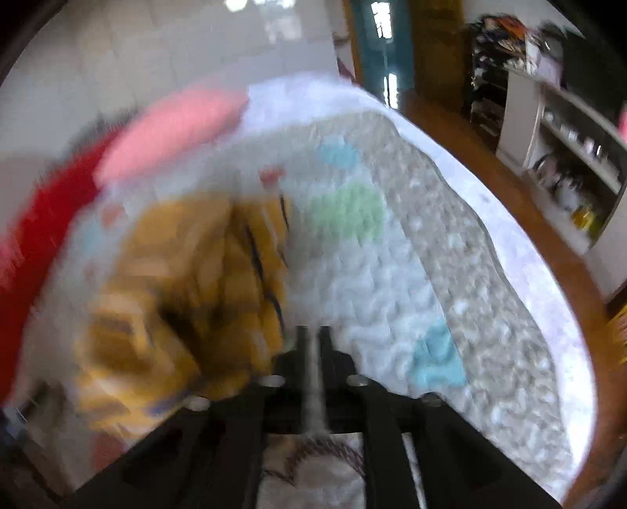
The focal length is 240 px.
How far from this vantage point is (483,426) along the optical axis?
0.362 ft

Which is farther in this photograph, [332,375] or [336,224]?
[336,224]

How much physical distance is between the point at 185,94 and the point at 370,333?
0.712m

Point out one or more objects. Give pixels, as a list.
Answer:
- garment (188, 281)

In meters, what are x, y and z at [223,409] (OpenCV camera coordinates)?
(-0.027, 0.045, 0.062)

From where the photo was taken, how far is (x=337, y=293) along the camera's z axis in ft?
0.644

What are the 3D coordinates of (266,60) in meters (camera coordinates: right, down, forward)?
(-0.357, -1.711, 1.447)

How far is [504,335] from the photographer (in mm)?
146

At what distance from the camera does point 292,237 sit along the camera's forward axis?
0.802 ft

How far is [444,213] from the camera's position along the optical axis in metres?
0.229

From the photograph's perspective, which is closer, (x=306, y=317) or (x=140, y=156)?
(x=306, y=317)

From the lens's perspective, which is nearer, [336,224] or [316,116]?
[336,224]

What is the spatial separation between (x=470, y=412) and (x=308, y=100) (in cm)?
69.9

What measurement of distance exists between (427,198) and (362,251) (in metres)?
0.110

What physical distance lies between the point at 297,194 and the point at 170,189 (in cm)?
26.6

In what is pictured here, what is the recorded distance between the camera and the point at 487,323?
15.6cm

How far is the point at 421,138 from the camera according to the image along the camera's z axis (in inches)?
13.29

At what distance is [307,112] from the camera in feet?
1.546
